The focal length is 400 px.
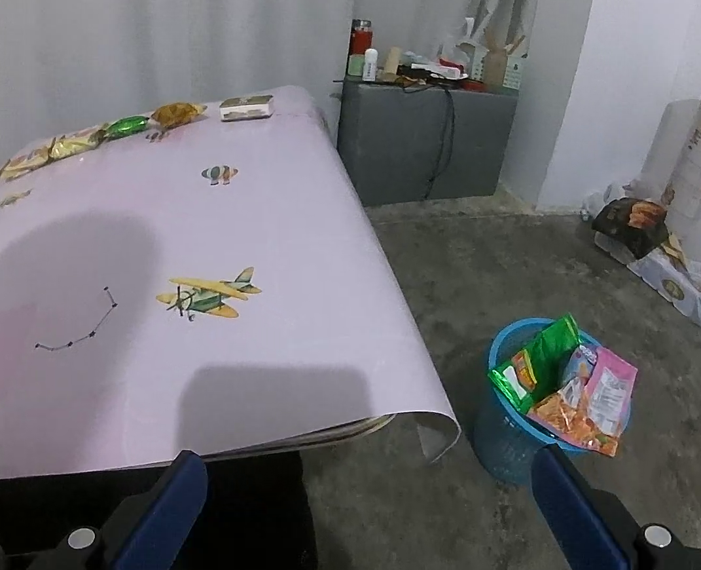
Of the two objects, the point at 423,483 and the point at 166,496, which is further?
the point at 423,483

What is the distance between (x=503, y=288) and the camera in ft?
3.395

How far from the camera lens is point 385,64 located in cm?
113.9

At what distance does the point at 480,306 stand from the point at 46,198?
92.6 centimetres

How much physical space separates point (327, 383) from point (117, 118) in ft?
3.739

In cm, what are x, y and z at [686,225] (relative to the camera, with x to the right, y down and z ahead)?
(120.8, -27.5, 109.1)

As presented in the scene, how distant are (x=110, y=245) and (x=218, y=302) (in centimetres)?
13.5

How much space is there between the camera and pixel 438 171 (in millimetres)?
1287

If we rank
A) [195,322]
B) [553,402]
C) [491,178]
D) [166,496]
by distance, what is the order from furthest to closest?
[491,178] > [553,402] > [195,322] > [166,496]

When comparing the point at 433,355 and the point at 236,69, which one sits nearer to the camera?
the point at 433,355

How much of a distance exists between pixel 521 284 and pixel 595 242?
484 mm

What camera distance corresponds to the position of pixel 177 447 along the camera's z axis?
168 mm

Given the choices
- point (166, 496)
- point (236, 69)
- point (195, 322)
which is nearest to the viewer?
point (166, 496)

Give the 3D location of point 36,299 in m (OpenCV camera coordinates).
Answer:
(-0.241, 0.001, 0.243)

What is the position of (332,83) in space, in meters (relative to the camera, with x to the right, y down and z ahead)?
(-0.060, -0.624, 1.139)

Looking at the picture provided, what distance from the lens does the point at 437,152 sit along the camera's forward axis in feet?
4.051

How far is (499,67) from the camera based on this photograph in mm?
1136

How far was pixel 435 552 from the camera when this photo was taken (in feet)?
1.739

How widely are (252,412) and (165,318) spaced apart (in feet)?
0.301

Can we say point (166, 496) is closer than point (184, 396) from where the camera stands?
Yes

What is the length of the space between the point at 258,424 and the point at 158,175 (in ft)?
1.091

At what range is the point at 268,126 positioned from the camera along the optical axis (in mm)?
515

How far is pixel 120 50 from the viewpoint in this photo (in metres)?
0.837
